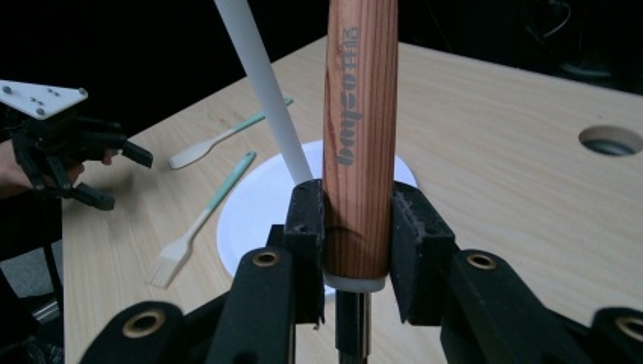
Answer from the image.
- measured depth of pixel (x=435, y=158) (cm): 35.8
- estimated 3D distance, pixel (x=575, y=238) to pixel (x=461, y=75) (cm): 28.6
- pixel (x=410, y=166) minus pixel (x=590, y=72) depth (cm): -99.4
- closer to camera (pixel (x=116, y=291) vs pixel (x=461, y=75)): pixel (x=116, y=291)
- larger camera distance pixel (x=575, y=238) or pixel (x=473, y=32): pixel (x=473, y=32)
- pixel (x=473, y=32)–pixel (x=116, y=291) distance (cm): 140.4
